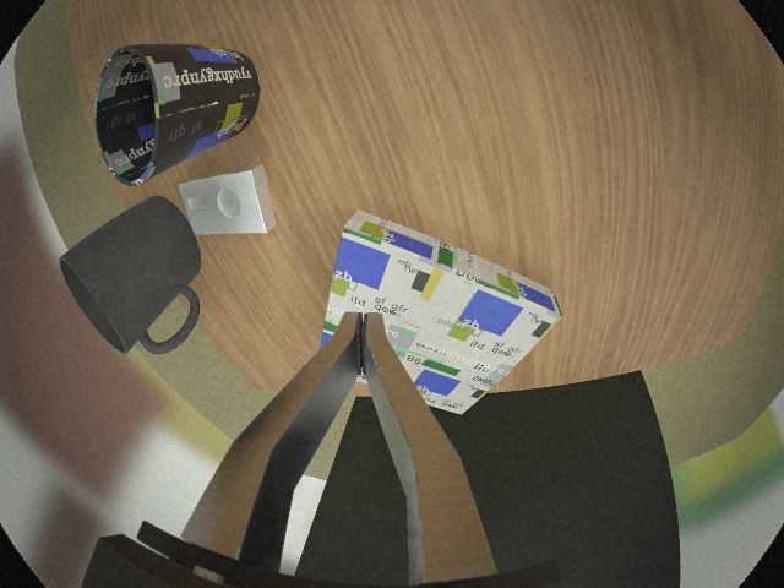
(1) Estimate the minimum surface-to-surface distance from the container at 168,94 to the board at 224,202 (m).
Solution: 0.021 meters.
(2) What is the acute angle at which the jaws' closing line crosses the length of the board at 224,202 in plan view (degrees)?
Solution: 4°.
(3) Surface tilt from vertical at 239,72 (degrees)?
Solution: 6°.
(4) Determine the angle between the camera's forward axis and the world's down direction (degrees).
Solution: 40°.
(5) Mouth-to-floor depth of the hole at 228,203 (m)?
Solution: 0.003 meters.
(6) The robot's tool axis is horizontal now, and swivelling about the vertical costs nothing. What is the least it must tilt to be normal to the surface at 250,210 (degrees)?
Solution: 90°.
